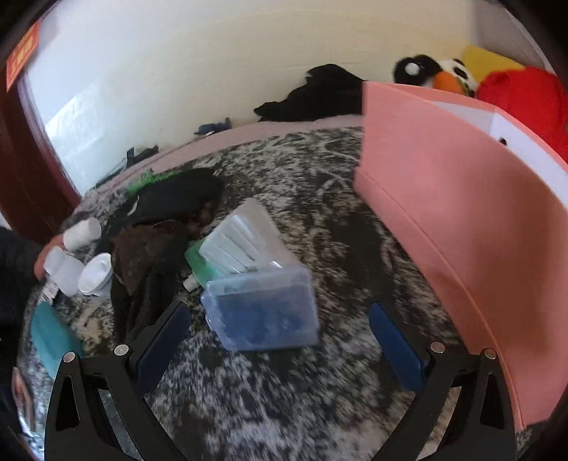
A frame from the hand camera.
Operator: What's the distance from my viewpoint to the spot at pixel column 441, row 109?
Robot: 3.6 inches
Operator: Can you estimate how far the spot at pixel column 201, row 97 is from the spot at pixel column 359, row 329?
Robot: 24.8 inches
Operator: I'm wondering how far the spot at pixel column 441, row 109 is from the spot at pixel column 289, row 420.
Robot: 9.0 inches
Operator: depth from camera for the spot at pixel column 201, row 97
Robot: 18.9 inches
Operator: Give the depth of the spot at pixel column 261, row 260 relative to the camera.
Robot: 5.8 inches
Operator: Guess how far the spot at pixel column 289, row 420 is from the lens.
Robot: 4.3 inches
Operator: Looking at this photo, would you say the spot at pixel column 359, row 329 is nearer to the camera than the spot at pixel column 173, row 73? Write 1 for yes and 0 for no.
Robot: 1
